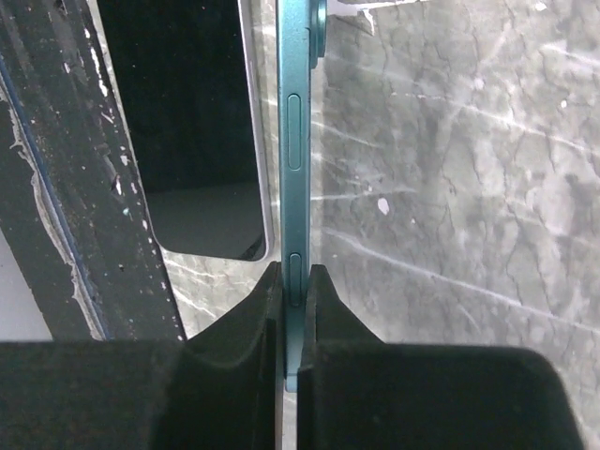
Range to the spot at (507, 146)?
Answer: 16.2 centimeters.
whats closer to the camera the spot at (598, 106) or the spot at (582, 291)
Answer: The spot at (598, 106).
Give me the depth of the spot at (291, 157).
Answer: 9.9 centimeters.
